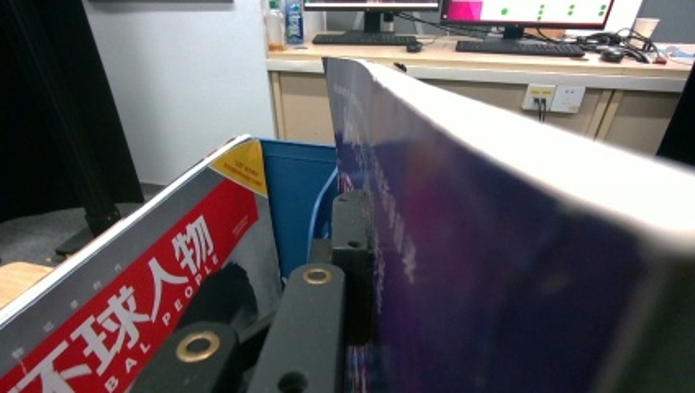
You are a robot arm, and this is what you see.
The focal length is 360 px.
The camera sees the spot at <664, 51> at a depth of 1.2 m.
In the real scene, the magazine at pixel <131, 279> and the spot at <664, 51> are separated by 1.7 m, point to point.
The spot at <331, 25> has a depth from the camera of 1.9 m.
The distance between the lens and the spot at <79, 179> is 1.4 m.
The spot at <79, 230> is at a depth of 1.6 m.
